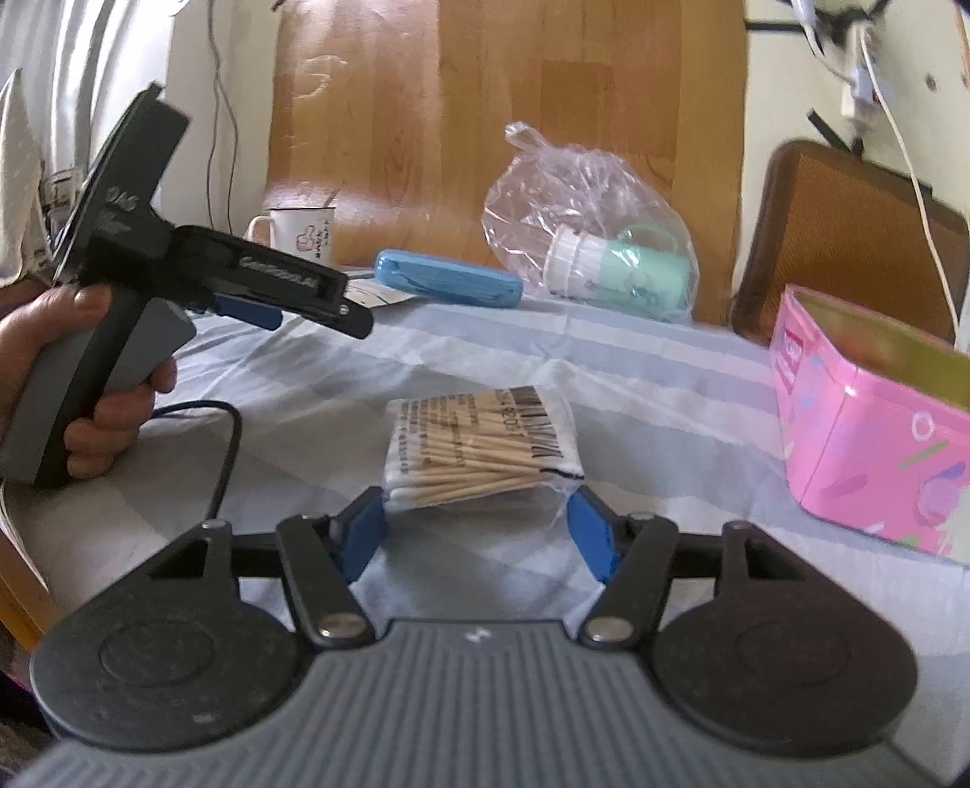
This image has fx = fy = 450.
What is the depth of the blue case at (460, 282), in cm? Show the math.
Real size ~ 14.1 cm
Edge pixels: (375, 265), (521, 295)
Size in pixels = sqrt((521 - 375)**2 + (295 - 265)**2) = 149 px
Distance = focal length * real size / size in pixels = 450 * 14.1 / 149 = 42.6 cm
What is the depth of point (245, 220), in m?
0.745
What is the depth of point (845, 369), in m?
0.144
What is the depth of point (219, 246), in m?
0.161
